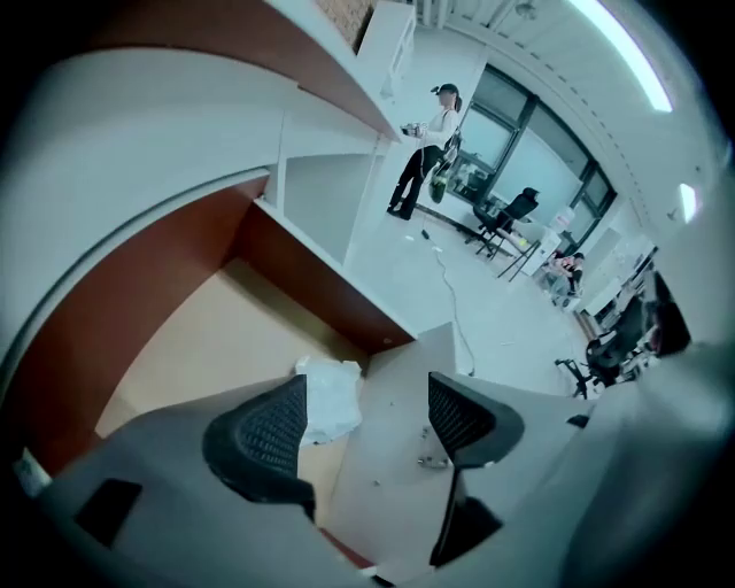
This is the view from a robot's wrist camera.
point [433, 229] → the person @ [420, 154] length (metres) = 0.96
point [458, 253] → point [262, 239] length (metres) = 2.15
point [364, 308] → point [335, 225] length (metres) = 0.63
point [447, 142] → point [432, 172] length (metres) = 0.37
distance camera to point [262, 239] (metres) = 0.19
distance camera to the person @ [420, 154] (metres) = 1.48
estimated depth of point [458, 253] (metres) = 1.91
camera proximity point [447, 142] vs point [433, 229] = point [447, 142]
